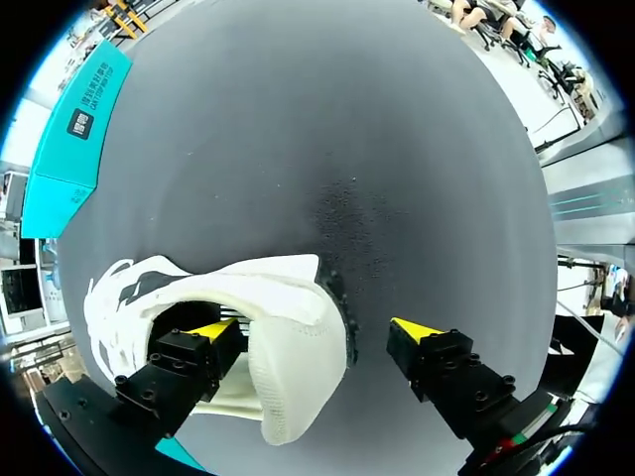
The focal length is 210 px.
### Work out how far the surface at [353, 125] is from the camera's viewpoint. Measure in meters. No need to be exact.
About 0.16 m from the camera.

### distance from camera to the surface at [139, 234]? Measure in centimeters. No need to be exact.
Its depth is about 18 cm.

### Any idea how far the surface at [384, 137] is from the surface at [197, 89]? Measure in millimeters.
228 mm or so.

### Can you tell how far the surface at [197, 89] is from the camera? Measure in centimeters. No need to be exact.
About 18 cm from the camera.

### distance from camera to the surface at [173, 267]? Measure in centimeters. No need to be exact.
Close to 16 cm.

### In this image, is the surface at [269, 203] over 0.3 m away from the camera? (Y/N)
N

